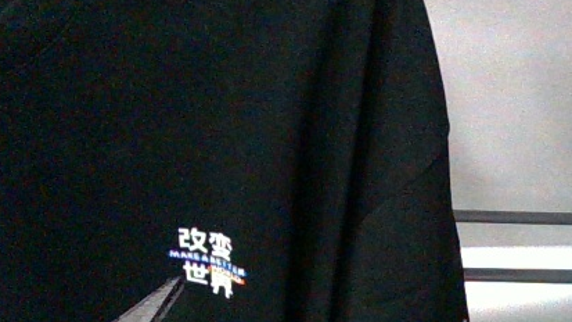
> how far forward must the claw go to be level with the black T-shirt located at (197, 107)
I need it in inches. Leave out the unit.
6.9
> Relative to the TCP, is the black T-shirt located at (197, 107) off to the right? Answer yes or no.
No
